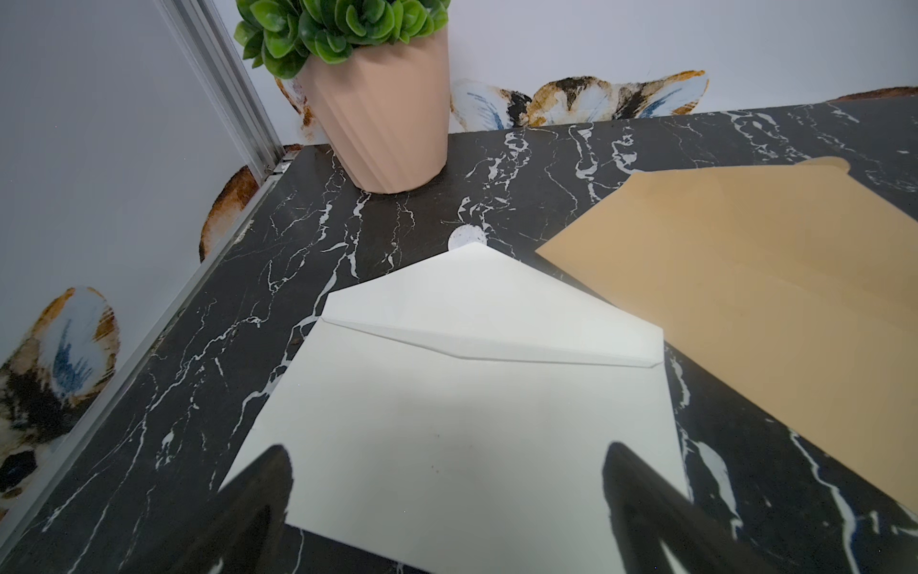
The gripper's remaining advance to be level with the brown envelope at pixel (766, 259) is 5.0 inches.
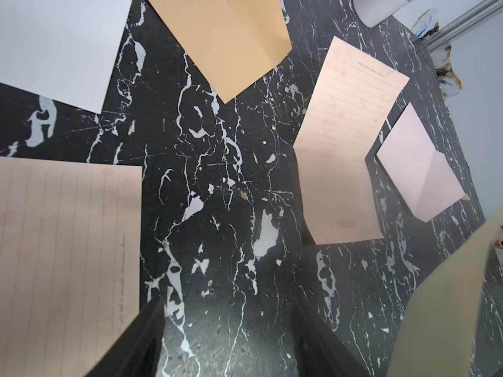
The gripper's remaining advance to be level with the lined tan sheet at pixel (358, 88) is 7.7 inches.
